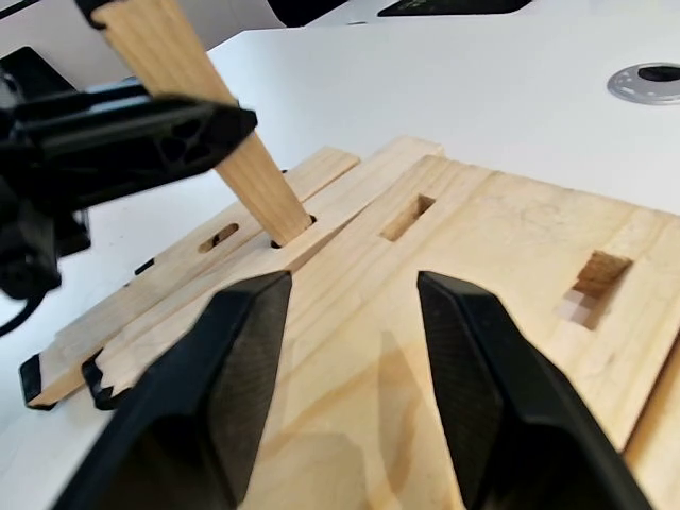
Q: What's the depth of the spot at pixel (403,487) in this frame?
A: 93mm
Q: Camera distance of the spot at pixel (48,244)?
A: 104mm
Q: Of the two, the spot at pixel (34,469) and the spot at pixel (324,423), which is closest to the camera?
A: the spot at pixel (324,423)
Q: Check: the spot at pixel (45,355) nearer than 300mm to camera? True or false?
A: true
